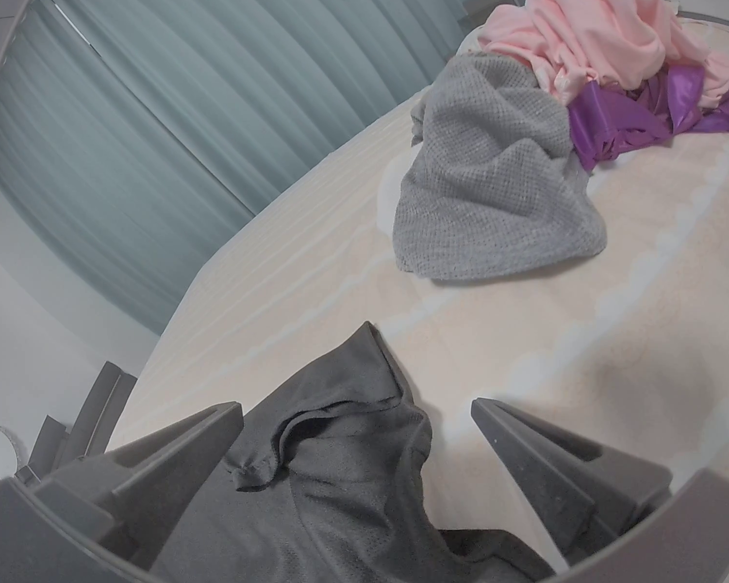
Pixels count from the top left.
**Tell me how far into the scene the point at (272, 321) sits, measured from the camera.**
0.283m

**what is distance between the point at (292, 345) and the point at (181, 148)**
1.461m

**Find the distance between the point at (272, 321) and the point at (346, 334).**
0.129m

**In this image, is the point at (250, 307) over 0.58m away from the camera? (yes/no)**
no

